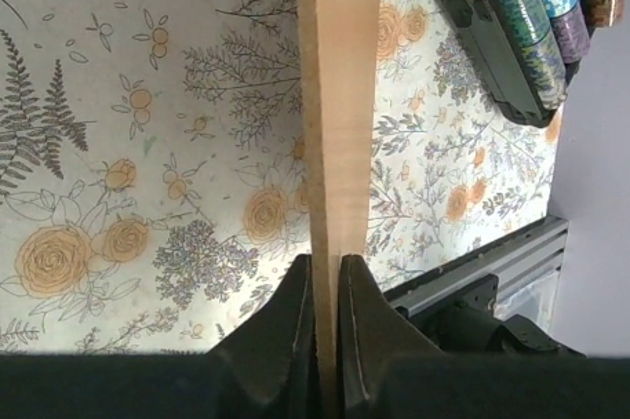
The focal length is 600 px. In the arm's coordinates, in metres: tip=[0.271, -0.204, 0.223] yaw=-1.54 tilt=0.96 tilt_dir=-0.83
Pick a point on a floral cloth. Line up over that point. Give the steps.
Floral cloth: at (31, 195)
Where the gripper would land: (15, 130)
Gap right in the image ≈ 0.003 m
Gap up in the image ≈ -0.034 m
Image right, in the arm's axes = (cos(yaw), sin(yaw)) = (cos(-1.54), sin(-1.54)) = (0.031, -1.000)
Image up, in the arm's axes = (-sin(yaw), cos(yaw)) = (1.000, 0.031)
Move = gap right · image right + gap up · image up = 0.003 · (0.031, -1.000) + (-0.034) · (1.000, 0.031) = (-0.034, -0.004) m
New position = tip + move = (0.271, -0.204) + (-0.034, -0.004) = (0.237, -0.208) m
Distance to move = √((-0.034)² + (-0.004)²) = 0.034 m
Lined up before the move (within 0.02 m)? 0.034 ≥ 0.02, so no
